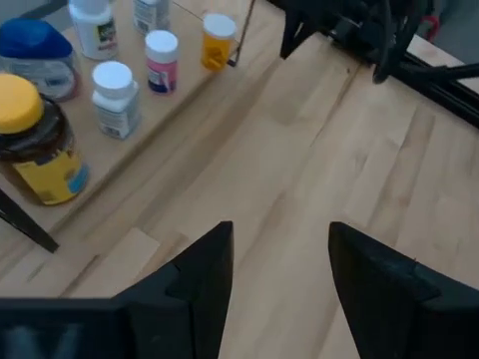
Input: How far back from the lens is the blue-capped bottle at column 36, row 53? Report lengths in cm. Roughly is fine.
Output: 33 centimetres
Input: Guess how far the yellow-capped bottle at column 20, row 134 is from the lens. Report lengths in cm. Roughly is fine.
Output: 25 centimetres
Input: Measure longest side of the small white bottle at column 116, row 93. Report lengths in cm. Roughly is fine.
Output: 9 centimetres
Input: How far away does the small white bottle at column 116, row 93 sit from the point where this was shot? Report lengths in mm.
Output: 338 millimetres
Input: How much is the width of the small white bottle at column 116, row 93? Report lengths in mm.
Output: 46 millimetres
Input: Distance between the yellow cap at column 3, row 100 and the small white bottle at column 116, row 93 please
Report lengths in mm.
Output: 111 millimetres
